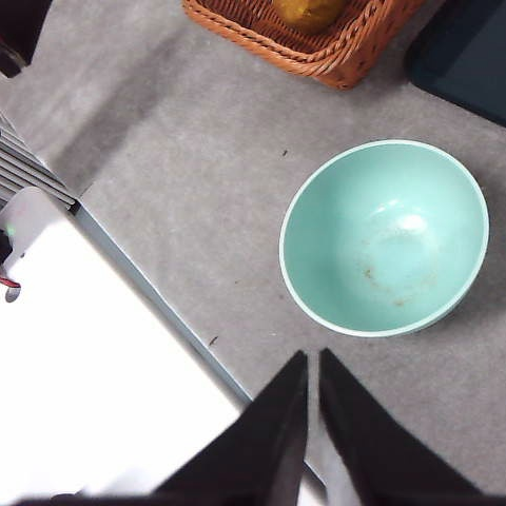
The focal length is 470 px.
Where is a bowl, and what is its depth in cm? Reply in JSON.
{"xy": [383, 239], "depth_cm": 32.3}
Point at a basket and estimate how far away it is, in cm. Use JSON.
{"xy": [336, 57], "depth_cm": 32.0}
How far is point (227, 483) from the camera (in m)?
0.069
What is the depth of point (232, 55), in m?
0.454
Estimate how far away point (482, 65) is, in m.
0.342
